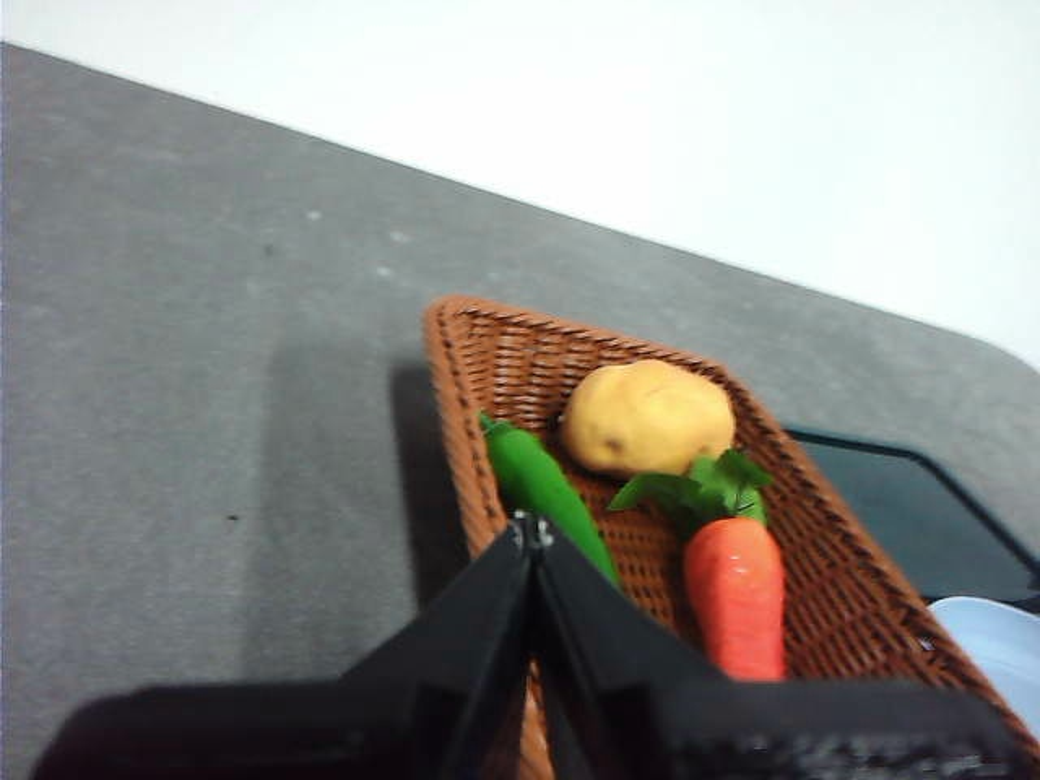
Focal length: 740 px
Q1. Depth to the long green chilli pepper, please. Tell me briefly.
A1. The long green chilli pepper sits about 12.1in away.

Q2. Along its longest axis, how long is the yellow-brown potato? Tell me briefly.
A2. Somewhere around 3.5in.

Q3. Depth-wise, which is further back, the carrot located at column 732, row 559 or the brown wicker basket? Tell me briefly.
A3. My answer is the brown wicker basket.

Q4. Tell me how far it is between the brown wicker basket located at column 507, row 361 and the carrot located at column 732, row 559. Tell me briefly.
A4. About 6.1in.

